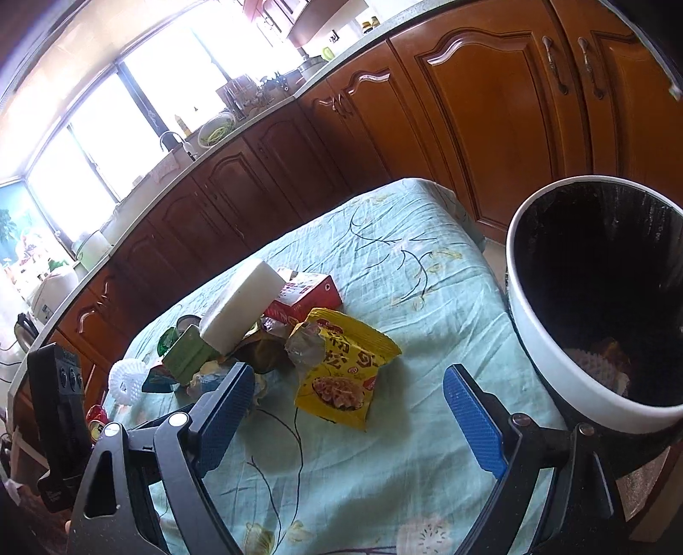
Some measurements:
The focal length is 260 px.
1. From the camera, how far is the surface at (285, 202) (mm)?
1381mm
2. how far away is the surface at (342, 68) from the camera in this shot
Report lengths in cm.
66cm
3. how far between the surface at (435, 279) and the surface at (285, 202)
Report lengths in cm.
135cm
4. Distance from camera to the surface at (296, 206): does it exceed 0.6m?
yes
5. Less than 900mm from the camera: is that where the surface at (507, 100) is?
yes
